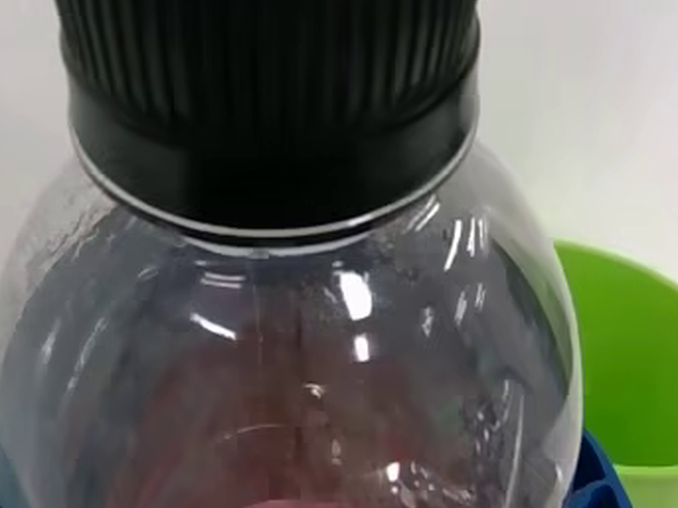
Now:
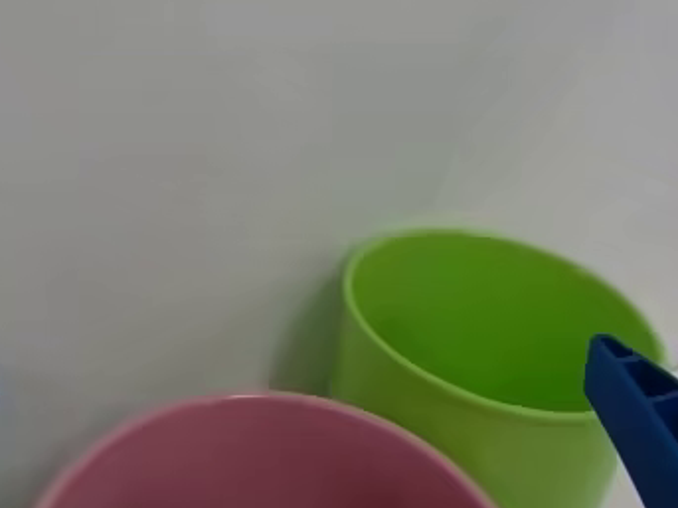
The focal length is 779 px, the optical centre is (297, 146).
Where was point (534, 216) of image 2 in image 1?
[598, 213]
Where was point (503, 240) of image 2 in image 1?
[565, 246]
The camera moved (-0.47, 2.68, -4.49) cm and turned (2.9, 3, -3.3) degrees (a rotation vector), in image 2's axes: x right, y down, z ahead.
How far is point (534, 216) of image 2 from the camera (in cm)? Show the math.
In image 1: (598, 213)
Lens distortion: small
Corrected for the turn = (598, 213) rotated by (-2.9, -3, 3.3) degrees = (548, 267)
Parallax in y = 267 - 216 = 51 px
Pixels from centre = 267 - 146 = 121 px
Depth = (focal length × move down - pixels from centre × move ahead) / parallax = (779 × 2.68 - 121 × (-4.49)) / 51 = (2087.72 - (-543.29)) / 51 = 2631.01 / 51 = 51.6 cm
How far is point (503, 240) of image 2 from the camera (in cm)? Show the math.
In image 1: (565, 246)
Lens distortion: small
Corrected for the turn = (565, 246) rotated by (-2.9, -3, 3.3) degrees = (515, 298)
Parallax in y = 298 - 240 = 58 px
Pixels from centre = 298 - 146 = 152 px
Depth = (focal length × move down - pixels from centre × move ahead) / parallax = (779 × 2.68 - 152 × (-4.49)) / 58 = (2087.72 - (-682.48)) / 58 = 2770.2 / 58 = 47.8 cm
